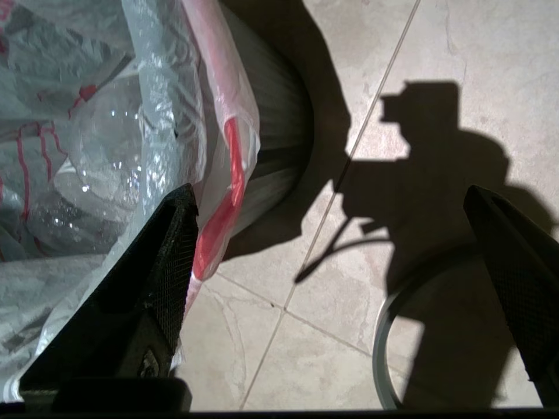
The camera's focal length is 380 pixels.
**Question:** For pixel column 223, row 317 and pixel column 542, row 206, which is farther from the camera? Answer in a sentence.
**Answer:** In terms of distance to the camera, between pixel column 223, row 317 and pixel column 542, row 206 the larger belongs to pixel column 223, row 317.

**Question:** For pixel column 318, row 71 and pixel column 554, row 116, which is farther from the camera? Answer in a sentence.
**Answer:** In terms of distance to the camera, between pixel column 318, row 71 and pixel column 554, row 116 the larger belongs to pixel column 318, row 71.

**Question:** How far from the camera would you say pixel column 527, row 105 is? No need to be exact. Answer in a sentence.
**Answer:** The picture puts pixel column 527, row 105 at a depth of 31 centimeters.

